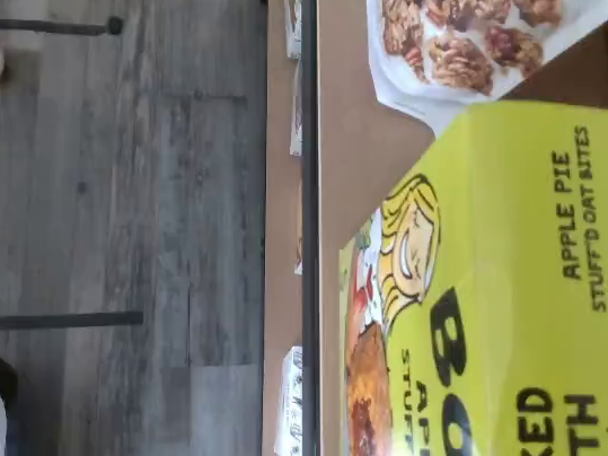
Give the depth of the tan shelf board at x=349, y=155 relative to the camera. Give it in millimetres.
310mm
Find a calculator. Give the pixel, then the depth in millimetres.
I can't spot any calculator.
Which is nearer to us in this shot, the surface at x=235, y=222 or the green box at x=525, y=314?
The green box at x=525, y=314
